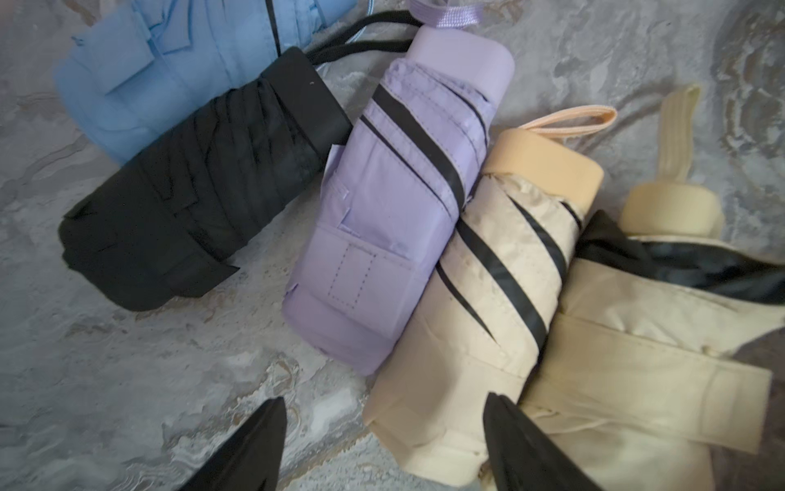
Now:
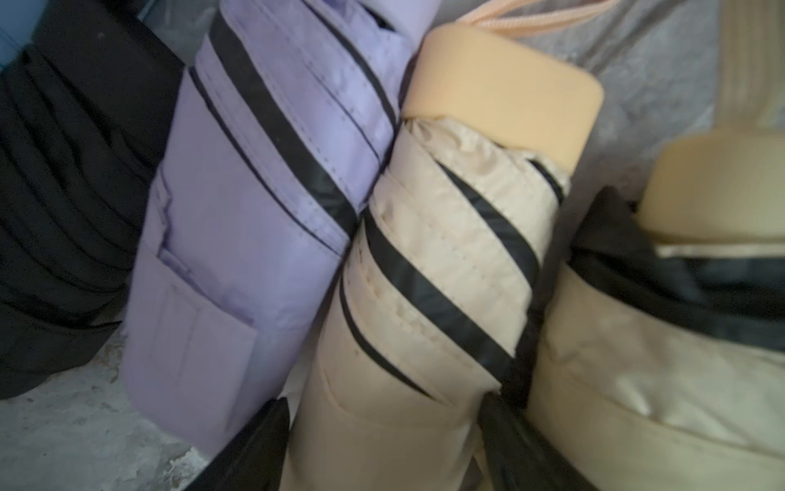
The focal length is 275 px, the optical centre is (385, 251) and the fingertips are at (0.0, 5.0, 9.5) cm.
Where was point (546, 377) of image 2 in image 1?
[561, 324]
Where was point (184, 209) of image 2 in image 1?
[360, 197]
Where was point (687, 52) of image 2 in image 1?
[644, 145]
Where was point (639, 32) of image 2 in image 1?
[617, 130]
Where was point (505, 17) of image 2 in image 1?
[545, 127]
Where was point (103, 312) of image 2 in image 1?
[232, 256]
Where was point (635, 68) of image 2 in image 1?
[615, 149]
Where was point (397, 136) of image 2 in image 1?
[481, 179]
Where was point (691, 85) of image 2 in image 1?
[647, 163]
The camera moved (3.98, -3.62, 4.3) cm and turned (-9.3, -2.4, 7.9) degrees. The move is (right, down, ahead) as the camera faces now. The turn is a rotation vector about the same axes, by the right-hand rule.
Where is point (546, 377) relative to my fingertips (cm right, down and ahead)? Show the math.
In image 1: (561, 324)
Lens distortion: small
Corrected for the turn = (561, 324) rotated by (9.3, 2.4, -7.9) degrees = (579, 254)
Parallax in y = 254 - 377 = -123 px
Pixels from centre = 254 - 251 = 3 px
Depth = (focal length · move down - pixels from centre · move ahead) / parallax = (275 · (-3.62) - 3 · 4.3) / (-123) = (-995.5 - 12.9) / (-123) = -1008.4 / (-123) = 8.2 cm
Right of the camera ≈ 4.8 cm
Down from the camera ≈ 3.5 cm
From the fingertips = (right, down, depth) - fingertips = (4.8, 3.5, 8.2) - (0.0, 5.0, 9.5) = (4.8, -1.5, -1.3) cm
Between the fingers? no
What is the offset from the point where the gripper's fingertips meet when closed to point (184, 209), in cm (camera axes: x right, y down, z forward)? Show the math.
In image 1: (360, 197)
Lens distortion: small
Corrected for the turn = (360, 197) rotated by (9.3, 2.4, -7.9) degrees = (360, 153)
Parallax in x = 360 - 184 = 176 px
Pixels from centre = 360 - 385 = -25 px
Depth = (focal length · move right - pixels from centre · move ahead) / parallax = (275 · 3.98 - (-25) · 4.3) / 176 = (1094.5 - (-107.5)) / 176 = 1202 / 176 = 6.8 cm
Right of the camera = (x - centre x) · depth / focal length = (184 - 385) · 6.8 / 275 = -5.0 cm
Down from the camera = (y - centre y) · depth / focal length = (209 - 251) · 6.8 / 275 = -1.0 cm
From the fingertips = (right, down, depth) - fingertips = (-5.0, -1.0, 6.8) - (0.0, 5.0, 9.5) = (-5.0, -6.0, -2.7) cm
Between the fingers? no
